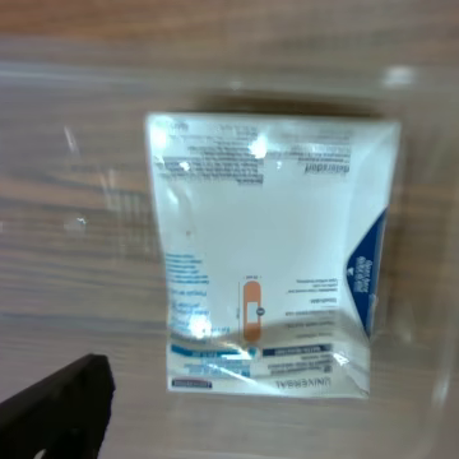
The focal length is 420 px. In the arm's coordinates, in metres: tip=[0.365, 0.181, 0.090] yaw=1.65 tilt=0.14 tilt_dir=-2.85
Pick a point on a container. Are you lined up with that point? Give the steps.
Container: at (23, 278)
Going straight down, the gripper lands at: (291, 241)
Gap right in the picture ~ -0.131 m
Gap up in the picture ~ -0.022 m
Picture right, in the arm's axes = (cos(yaw), sin(yaw)) = (cos(1.65), sin(1.65)) = (-0.079, 0.997)
Picture up, in the arm's axes = (-sin(yaw), cos(yaw)) = (-0.997, -0.079)
Move = gap right * picture right + gap up * picture up = -0.131 * (-0.079, 0.997) + (-0.022) * (-0.997, -0.079) = (0.032, -0.129) m
Target = tip + move = (0.365, 0.181) + (0.032, -0.129) = (0.397, 0.052) m
Distance to move = sqrt(0.032**2 + (-0.129)**2) = 0.133 m
Lined up (within 0.02 m)? 0.133 >= 0.02, so no
